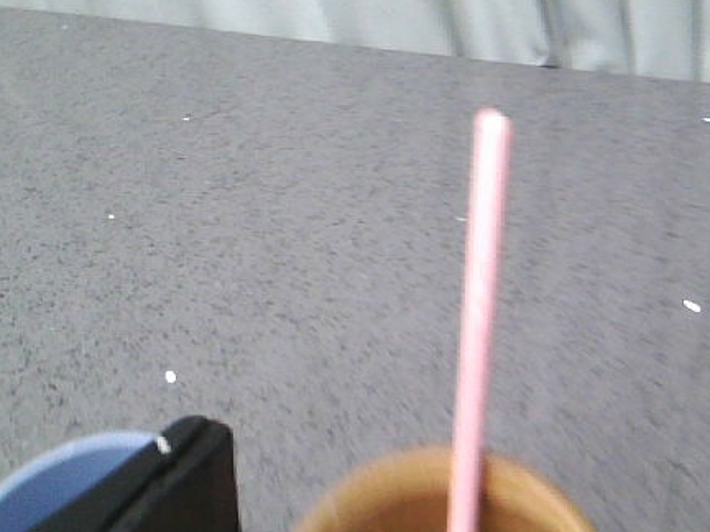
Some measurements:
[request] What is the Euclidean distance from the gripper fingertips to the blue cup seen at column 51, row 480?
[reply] The fingertips are 20.3 cm from the blue cup seen at column 51, row 480.
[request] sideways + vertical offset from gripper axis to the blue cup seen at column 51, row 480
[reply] The in-plane displacement from the gripper axis to the blue cup seen at column 51, row 480 amounts to 13.6 cm to the left and 9.1 cm down.
